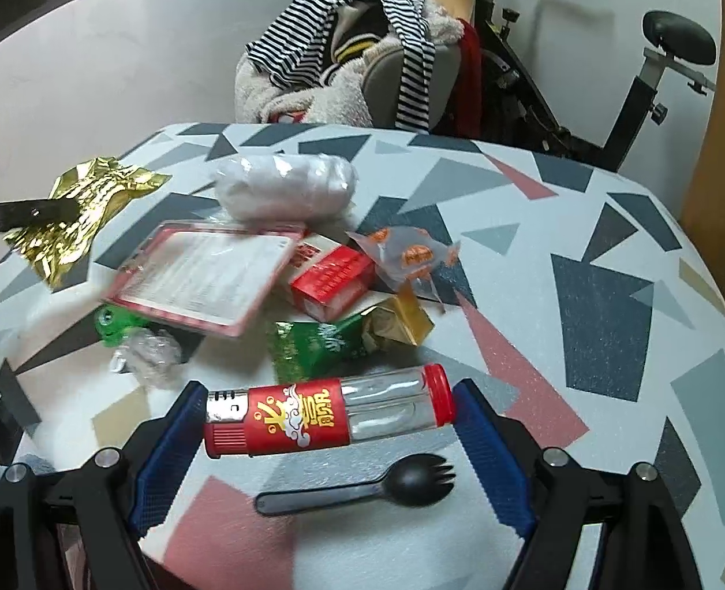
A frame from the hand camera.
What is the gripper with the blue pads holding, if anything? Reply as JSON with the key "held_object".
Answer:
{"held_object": "clear plastic bottle with a red label"}
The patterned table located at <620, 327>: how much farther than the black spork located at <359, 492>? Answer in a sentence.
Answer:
The range offset of the patterned table located at <620, 327> beyond the black spork located at <359, 492> is 6.4 centimetres.
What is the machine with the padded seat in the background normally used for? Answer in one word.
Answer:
Exercise
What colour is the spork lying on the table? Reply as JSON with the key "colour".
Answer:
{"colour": "black"}
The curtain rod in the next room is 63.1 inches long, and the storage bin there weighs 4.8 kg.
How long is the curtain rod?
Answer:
63.1 inches long
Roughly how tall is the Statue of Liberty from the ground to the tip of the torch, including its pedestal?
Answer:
The Statue of Liberty is about 93 metres tall, including its pedestal.
